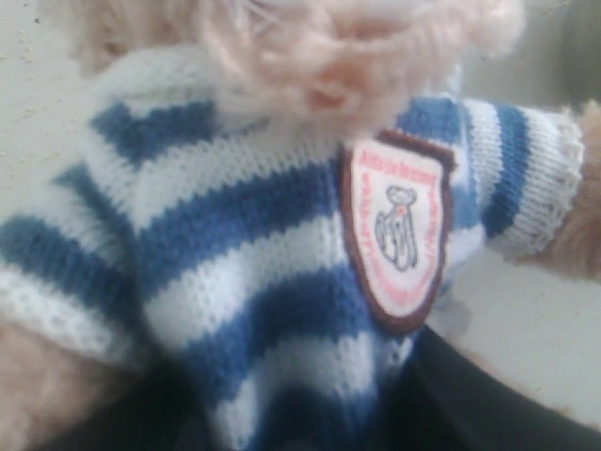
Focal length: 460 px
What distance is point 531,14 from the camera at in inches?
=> 10.2
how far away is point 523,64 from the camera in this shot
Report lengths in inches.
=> 10.2
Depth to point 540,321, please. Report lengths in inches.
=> 10.5
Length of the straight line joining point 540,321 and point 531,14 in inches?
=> 6.8
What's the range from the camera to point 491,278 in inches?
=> 10.4
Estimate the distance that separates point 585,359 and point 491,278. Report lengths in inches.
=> 2.9
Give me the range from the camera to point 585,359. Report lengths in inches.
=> 10.6
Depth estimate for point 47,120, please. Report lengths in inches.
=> 9.9
